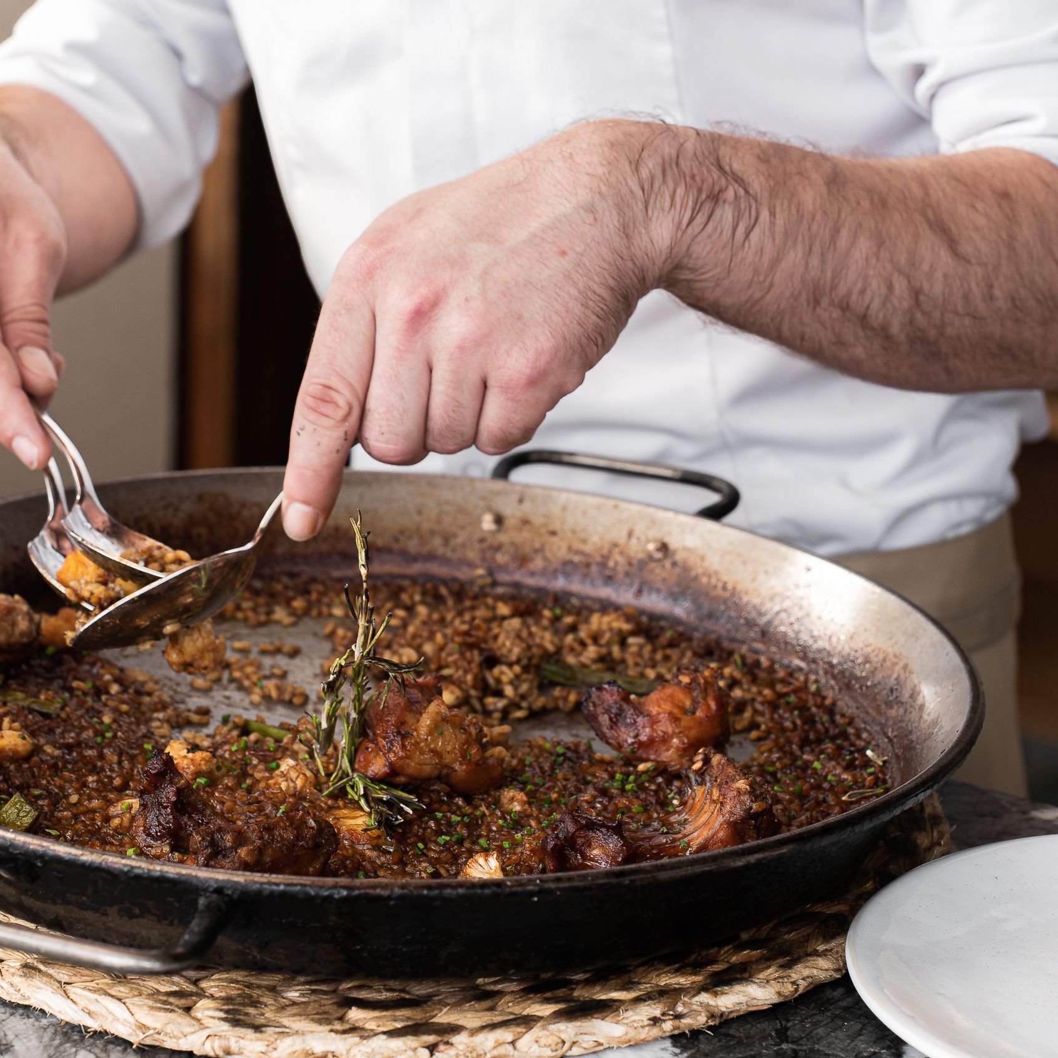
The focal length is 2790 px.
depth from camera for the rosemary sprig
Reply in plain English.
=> The rosemary sprig is at a depth of 103.7 cm.
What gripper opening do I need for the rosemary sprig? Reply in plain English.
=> From the image, the width of the rosemary sprig is estimated at 3.7 cm.
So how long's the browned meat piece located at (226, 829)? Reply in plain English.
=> The true length of the browned meat piece located at (226, 829), not its pixel size, is 7.0 cm.
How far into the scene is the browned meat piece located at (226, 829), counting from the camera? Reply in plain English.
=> Seen from the camera, the browned meat piece located at (226, 829) lies at a depth of 96.3 cm.
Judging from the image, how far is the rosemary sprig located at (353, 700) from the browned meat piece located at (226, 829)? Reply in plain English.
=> As the crow flies, the rosemary sprig located at (353, 700) to the browned meat piece located at (226, 829) is 9.3 cm.
